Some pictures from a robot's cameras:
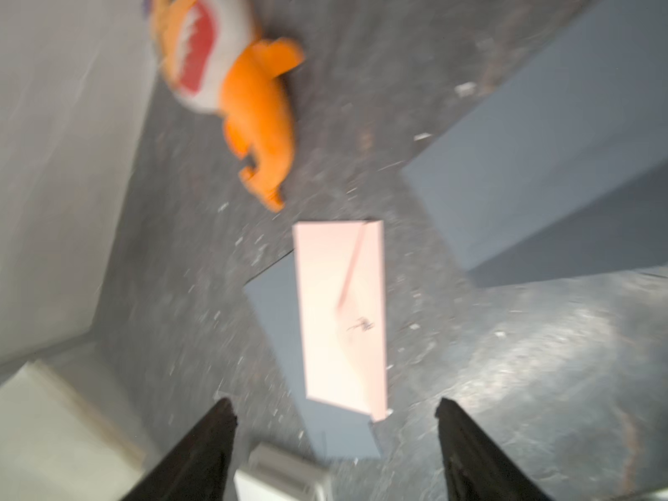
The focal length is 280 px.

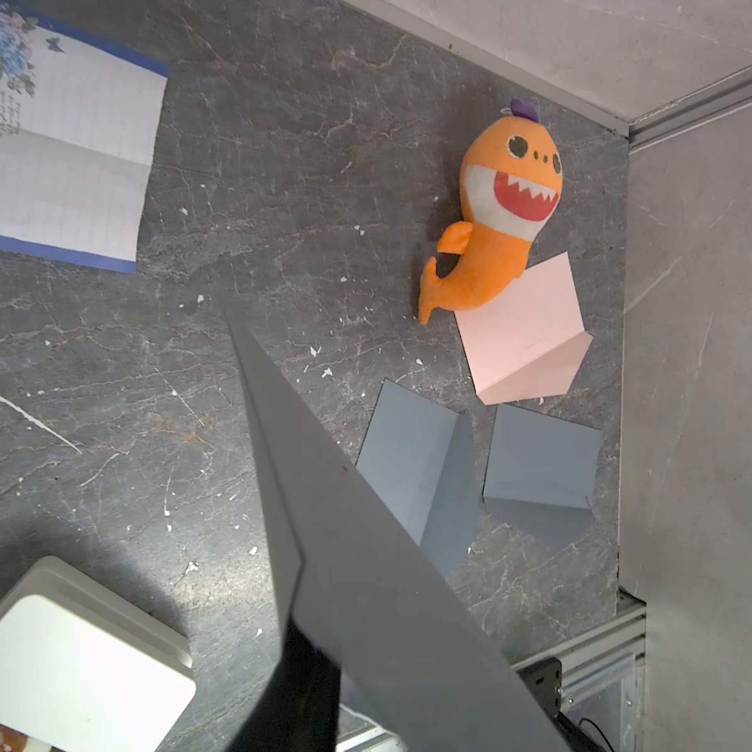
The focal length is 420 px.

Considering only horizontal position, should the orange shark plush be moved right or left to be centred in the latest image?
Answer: left
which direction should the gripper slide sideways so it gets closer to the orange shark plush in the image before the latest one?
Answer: left
